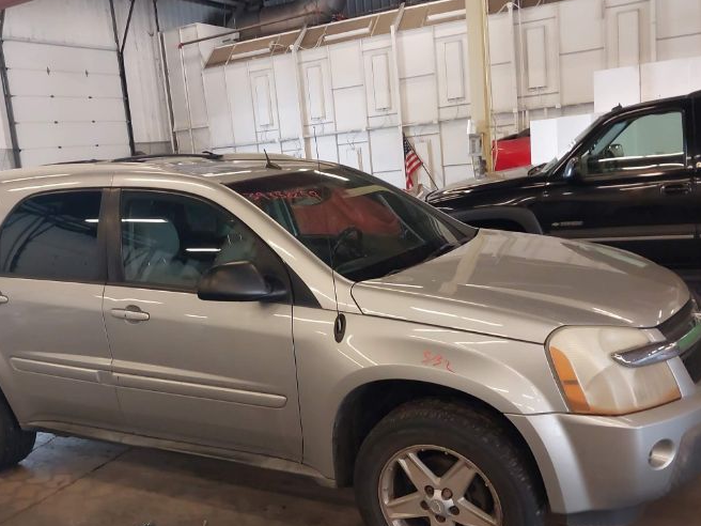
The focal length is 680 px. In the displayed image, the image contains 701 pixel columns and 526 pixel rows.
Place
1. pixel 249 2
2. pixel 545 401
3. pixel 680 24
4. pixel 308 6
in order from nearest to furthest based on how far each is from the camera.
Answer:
pixel 545 401 → pixel 680 24 → pixel 308 6 → pixel 249 2

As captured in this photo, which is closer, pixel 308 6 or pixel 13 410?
pixel 13 410

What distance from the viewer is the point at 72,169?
3.47m

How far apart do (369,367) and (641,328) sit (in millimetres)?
950

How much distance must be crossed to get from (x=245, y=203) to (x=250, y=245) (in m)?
0.19

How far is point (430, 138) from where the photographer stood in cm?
1323

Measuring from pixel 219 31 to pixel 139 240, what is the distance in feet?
48.3

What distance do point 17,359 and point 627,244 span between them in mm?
4789

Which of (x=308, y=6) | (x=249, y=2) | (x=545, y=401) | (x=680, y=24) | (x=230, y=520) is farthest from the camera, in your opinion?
(x=249, y=2)

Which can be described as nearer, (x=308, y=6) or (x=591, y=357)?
(x=591, y=357)

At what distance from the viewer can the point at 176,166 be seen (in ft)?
10.9

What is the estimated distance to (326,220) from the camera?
3.10m

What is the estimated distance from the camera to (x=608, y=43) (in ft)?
37.6

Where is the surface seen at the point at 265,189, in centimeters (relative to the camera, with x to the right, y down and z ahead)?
(-39, -34, 310)

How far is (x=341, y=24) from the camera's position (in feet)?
47.2

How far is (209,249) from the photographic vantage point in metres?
3.00

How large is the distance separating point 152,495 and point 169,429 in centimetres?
58

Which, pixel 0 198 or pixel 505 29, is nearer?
pixel 0 198

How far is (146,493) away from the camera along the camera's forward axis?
11.3 feet

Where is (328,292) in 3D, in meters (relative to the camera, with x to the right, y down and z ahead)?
(-0.09, 0.11, 2.63)

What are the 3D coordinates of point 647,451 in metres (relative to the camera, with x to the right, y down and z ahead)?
(0.95, 0.61, 2.24)

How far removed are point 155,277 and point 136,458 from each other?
1.40 m

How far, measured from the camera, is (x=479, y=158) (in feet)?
29.2
